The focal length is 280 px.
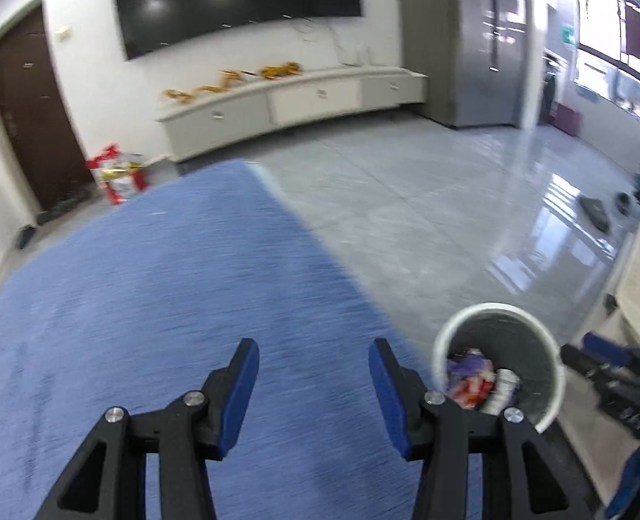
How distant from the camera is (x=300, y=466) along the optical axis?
128 mm

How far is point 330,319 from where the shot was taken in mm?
194

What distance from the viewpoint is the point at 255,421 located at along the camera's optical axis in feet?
0.487

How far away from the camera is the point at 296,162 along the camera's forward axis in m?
1.417

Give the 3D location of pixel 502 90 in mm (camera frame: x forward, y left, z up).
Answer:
(1617, -1500, 1411)

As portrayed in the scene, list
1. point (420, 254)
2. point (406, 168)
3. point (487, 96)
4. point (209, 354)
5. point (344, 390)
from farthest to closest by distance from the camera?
point (487, 96) > point (406, 168) > point (420, 254) > point (209, 354) > point (344, 390)

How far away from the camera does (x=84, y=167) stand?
1.604 metres

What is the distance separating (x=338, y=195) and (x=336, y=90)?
878 millimetres

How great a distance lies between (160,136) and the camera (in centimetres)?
147.4

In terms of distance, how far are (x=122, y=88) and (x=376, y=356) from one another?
1.944 m

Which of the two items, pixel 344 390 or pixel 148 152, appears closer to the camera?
pixel 344 390

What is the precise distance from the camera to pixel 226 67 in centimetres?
137.8

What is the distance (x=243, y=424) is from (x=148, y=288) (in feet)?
0.533

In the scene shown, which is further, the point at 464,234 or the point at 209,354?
the point at 464,234

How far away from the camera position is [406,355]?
17.0cm

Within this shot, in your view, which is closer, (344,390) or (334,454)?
(334,454)

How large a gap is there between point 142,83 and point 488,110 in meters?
2.487

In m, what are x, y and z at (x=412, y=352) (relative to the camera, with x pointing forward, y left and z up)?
(0.172, -0.061, -0.061)

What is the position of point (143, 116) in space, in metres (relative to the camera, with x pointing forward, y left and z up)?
(1.337, 1.106, 0.921)

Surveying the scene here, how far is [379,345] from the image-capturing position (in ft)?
0.350

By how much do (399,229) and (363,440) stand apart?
0.903m

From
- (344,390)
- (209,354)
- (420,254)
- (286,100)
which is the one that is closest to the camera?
(344,390)

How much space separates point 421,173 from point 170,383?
1.345m
